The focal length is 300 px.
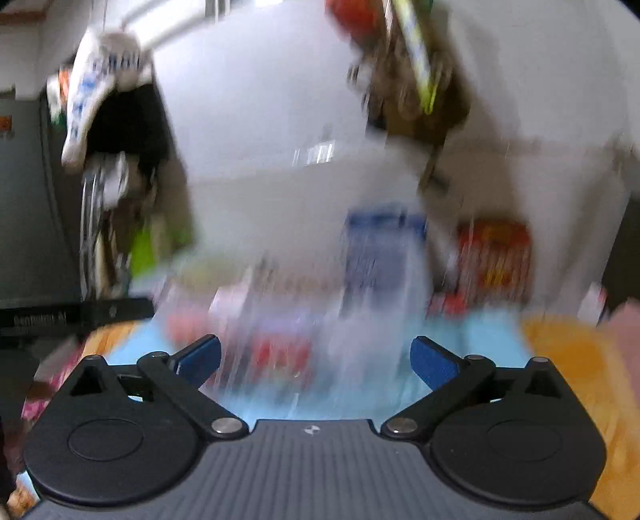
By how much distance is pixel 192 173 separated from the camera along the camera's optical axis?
3.589 ft

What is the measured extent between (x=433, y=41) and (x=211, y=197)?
951 mm

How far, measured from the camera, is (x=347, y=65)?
80.3cm

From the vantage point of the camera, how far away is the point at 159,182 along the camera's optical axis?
113.5cm

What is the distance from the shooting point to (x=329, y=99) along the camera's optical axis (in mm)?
864

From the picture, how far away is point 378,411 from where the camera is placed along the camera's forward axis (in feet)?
0.784

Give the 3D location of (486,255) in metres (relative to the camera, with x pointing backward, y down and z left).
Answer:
(-0.846, -0.038, -0.542)

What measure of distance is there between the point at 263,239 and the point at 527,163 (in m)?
0.980

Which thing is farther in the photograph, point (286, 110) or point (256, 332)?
point (286, 110)

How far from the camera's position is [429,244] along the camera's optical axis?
0.939 m

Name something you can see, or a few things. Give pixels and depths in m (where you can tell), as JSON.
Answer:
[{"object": "blue tabletop", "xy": [480, 340], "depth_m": 0.310}, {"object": "blurred basket", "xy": [372, 320]}]

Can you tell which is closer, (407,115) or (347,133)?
(407,115)

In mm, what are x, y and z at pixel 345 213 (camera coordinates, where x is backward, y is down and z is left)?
(-990, -179, -92)

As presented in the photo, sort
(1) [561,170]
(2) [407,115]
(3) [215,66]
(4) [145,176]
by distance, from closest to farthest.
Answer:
(2) [407,115] < (1) [561,170] < (3) [215,66] < (4) [145,176]

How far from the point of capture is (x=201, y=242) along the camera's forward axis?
119.0 centimetres

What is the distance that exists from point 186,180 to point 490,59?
122.2 centimetres

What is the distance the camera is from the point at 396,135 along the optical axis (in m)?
0.673

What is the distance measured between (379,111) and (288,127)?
383mm
